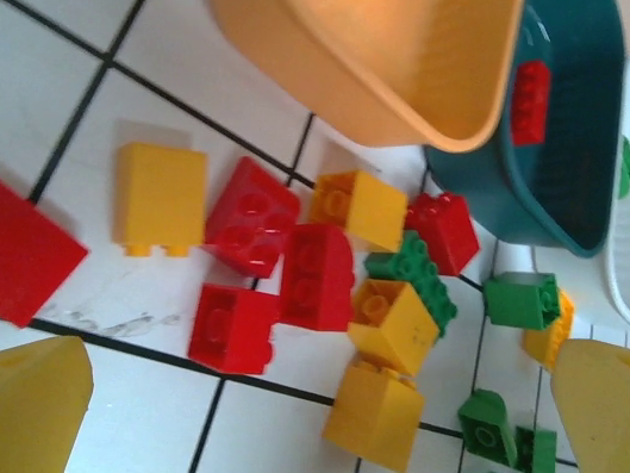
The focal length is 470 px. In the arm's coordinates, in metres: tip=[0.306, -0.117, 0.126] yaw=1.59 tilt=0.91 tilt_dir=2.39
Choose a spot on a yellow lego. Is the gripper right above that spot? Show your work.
Yellow lego: at (158, 180)
Where the gripper would land: (115, 310)
Offset right in the image ≈ 0.008 m
Offset up in the image ≈ 0.050 m
Image right, in the arm's axes = (cos(yaw), sin(yaw)) = (cos(1.59), sin(1.59)) = (-0.019, 1.000)
Image up, in the arm's axes = (-sin(yaw), cos(yaw)) = (-1.000, -0.019)
Move = offset right × image right + offset up × image up = 0.008 × (-0.019, 1.000) + 0.050 × (-1.000, -0.019) = (-0.050, 0.007) m
Target = tip + move = (0.306, -0.117) + (-0.050, 0.007) = (0.256, -0.110) m
Distance to move = √((-0.050)² + 0.007²) = 0.050 m
Lined up (within 0.02 m)? 0.050 ≥ 0.02, so no
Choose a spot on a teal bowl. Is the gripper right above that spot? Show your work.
Teal bowl: at (574, 19)
Where the gripper would land: (115, 310)
Offset right in the image ≈ 0.367 m
Offset up in the image ≈ 0.230 m
Image right, in the arm's axes = (cos(yaw), sin(yaw)) = (cos(1.59), sin(1.59)) = (-0.019, 1.000)
Image up, in the arm's axes = (-sin(yaw), cos(yaw)) = (-1.000, -0.019)
Move = offset right × image right + offset up × image up = 0.367 × (-0.019, 1.000) + 0.230 × (-1.000, -0.019) = (-0.237, 0.363) m
Target = tip + move = (0.306, -0.117) + (-0.237, 0.363) = (0.069, 0.246) m
Distance to move = √((-0.237)² + 0.363²) = 0.434 m
Lined up (within 0.02 m)? 0.434 ≥ 0.02, so no
